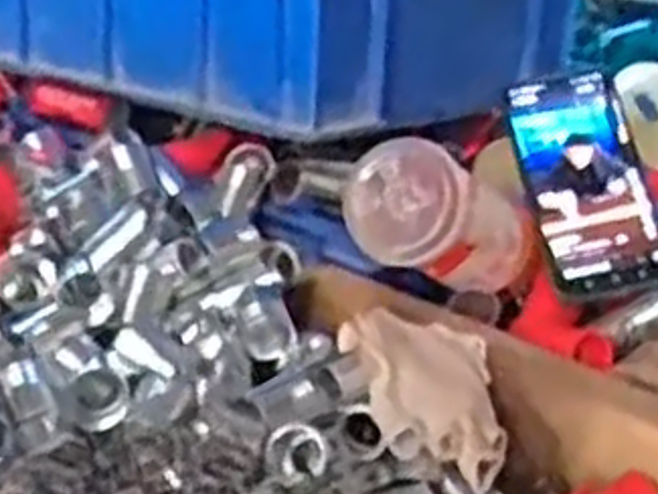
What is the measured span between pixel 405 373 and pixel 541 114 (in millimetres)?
216

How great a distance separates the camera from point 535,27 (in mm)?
926

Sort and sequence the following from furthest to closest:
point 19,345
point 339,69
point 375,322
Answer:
point 339,69
point 375,322
point 19,345

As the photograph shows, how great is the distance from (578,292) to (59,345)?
11.69 inches

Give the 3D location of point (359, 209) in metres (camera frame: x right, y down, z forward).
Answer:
(0.016, -0.020, 0.712)

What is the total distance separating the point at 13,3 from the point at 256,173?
0.886 feet

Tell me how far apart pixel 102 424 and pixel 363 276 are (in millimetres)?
212

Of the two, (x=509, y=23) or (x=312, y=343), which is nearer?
(x=312, y=343)

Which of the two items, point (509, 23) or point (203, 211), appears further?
point (509, 23)

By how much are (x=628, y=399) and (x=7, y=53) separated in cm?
54.0

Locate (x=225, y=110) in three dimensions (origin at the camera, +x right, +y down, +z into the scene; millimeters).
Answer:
(-64, -85, 841)

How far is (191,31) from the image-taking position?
0.85 metres

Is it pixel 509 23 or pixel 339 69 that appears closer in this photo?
pixel 339 69

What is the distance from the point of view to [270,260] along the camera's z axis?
2.596 ft

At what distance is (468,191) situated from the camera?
70.1cm

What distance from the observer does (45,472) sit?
0.61m

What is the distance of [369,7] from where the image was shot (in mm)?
807

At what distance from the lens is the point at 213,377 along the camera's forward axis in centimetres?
67.2

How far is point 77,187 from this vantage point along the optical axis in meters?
0.80

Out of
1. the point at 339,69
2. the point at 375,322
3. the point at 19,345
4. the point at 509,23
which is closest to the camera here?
the point at 19,345

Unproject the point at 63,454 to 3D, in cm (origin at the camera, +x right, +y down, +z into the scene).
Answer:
(-11.9, 9.4, 62.4)

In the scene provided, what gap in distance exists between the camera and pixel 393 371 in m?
0.70

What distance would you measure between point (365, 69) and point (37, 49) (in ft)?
0.90
